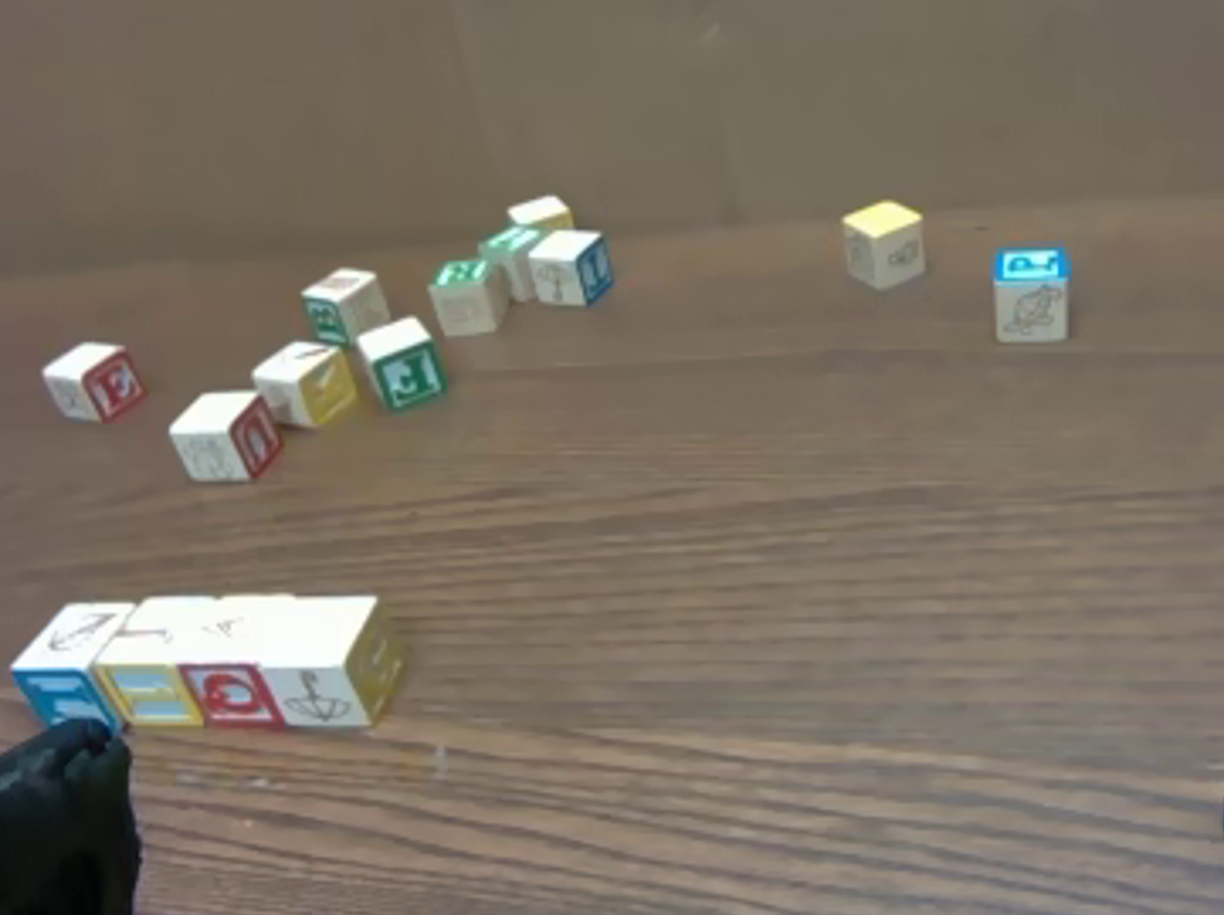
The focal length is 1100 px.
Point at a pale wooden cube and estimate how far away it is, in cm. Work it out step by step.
Pixel: (306, 384)
Endpoints: (269, 404), (348, 364)
Span in pixels = sqrt((348 - 269)^2 + (404 - 364)^2) = 89 px
Physical span ≈ 4.0 cm
Distance = focal length * physical span / span in pixels = 1100 * 4.0 / 89 = 49.4 cm
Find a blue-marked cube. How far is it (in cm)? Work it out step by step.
Pixel: (1032, 282)
Endpoints: (1032, 249), (1032, 340)
Span in pixels = 340 - 249 = 91 px
Physical span ≈ 3.9 cm
Distance = focal length * physical span / span in pixels = 1100 * 3.9 / 91 = 47.1 cm
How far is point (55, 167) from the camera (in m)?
0.756
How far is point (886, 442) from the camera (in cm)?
43.3
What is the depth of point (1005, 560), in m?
0.364
